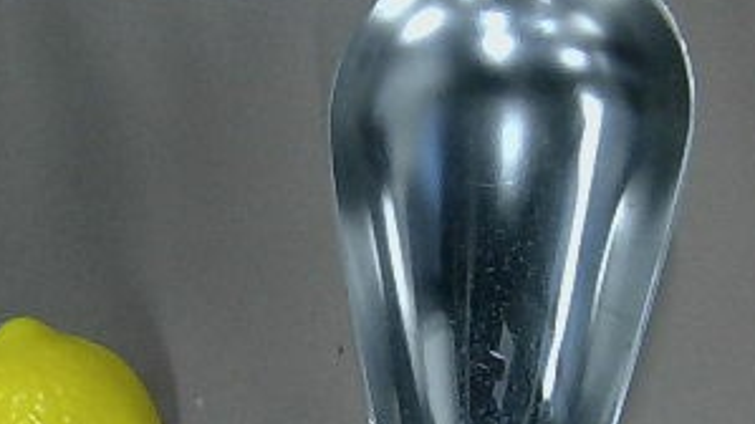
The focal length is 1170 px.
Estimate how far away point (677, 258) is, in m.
0.35
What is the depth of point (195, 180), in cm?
35.5
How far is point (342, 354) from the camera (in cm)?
35.4
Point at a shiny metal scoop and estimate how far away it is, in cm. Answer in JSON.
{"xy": [511, 107], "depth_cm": 31.6}
